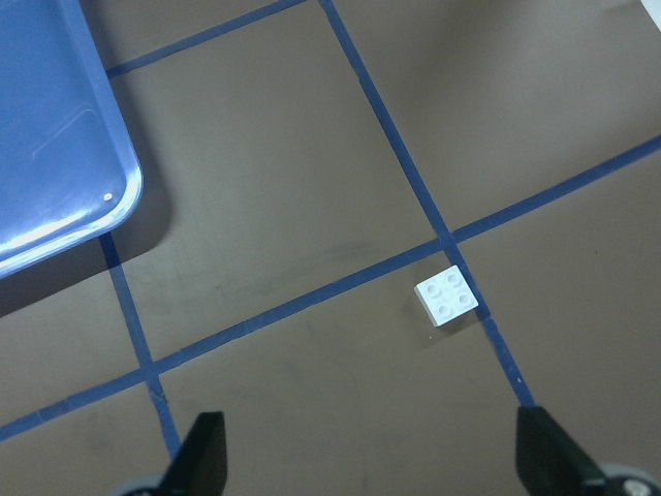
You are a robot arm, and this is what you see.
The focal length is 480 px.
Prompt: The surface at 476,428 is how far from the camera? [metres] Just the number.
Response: 0.331

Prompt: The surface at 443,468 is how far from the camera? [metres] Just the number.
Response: 0.326

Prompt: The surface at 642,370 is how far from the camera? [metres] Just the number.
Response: 0.334

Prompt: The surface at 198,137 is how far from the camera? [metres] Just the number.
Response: 0.388

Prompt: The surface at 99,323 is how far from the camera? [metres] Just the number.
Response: 0.359

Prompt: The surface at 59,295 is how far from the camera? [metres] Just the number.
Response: 0.364

